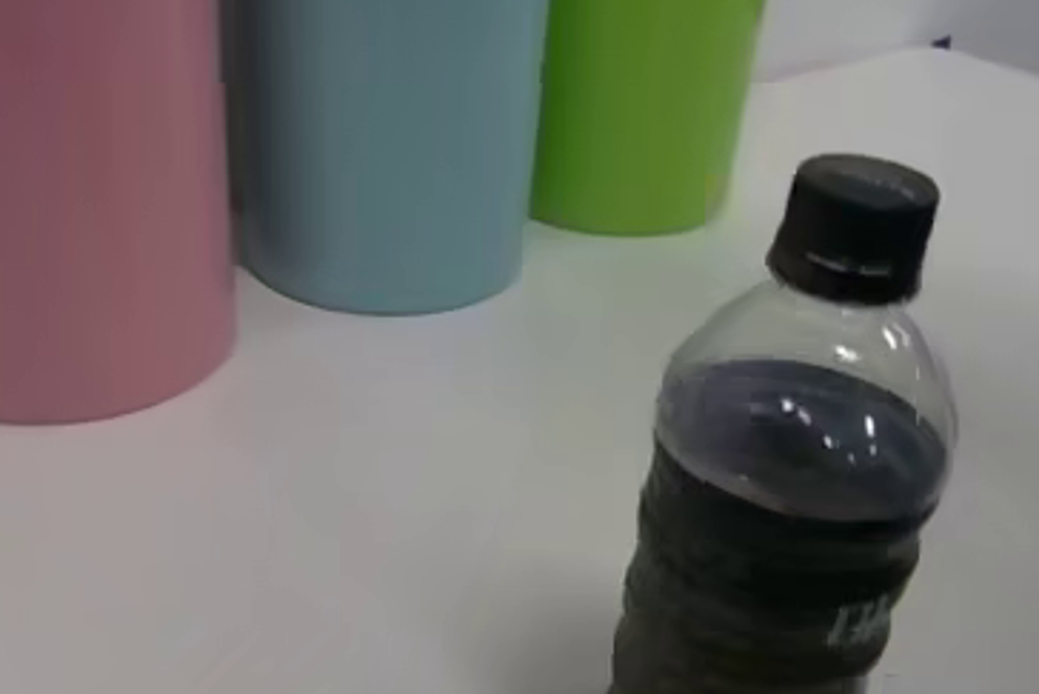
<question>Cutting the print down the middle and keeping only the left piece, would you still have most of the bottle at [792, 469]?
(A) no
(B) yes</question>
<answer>(A) no</answer>
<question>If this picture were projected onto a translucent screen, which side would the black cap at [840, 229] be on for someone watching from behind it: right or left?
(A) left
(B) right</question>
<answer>(A) left</answer>
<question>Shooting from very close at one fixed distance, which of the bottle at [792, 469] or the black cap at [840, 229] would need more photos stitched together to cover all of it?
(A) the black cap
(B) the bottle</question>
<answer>(B) the bottle</answer>
